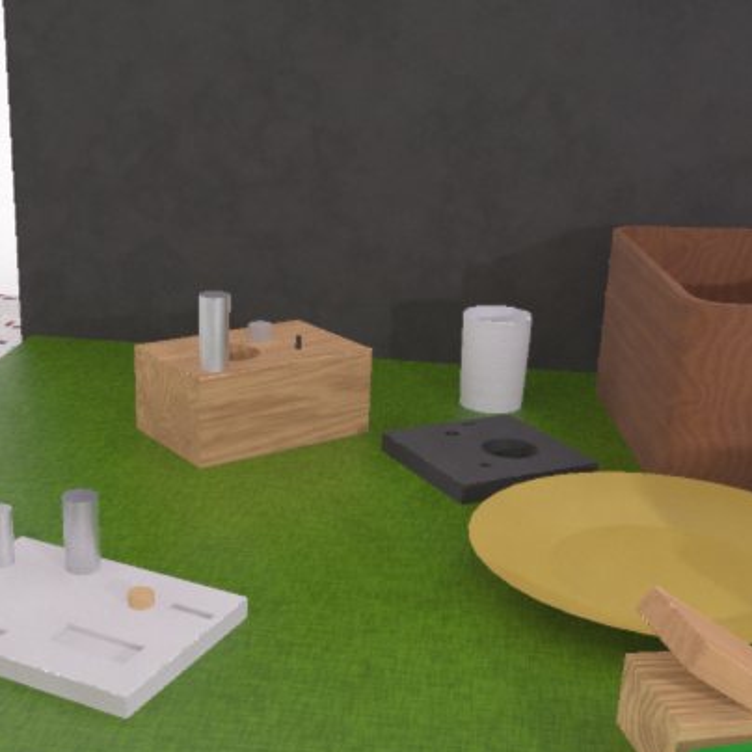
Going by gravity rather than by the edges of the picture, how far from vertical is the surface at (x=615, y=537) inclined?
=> 90 degrees
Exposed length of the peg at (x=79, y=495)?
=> 5 cm
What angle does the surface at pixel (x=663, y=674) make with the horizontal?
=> 0 degrees
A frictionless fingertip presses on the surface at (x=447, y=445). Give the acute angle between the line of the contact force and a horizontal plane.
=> 89 degrees
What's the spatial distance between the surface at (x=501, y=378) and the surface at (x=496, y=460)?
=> 17 cm
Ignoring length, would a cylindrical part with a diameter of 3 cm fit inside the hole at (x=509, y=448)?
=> yep
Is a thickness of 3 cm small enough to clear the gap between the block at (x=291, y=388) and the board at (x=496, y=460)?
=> yep
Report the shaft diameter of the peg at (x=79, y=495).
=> 2 cm
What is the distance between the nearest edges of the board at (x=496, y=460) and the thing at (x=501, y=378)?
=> 5 cm
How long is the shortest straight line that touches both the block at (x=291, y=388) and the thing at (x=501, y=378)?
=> 12 cm
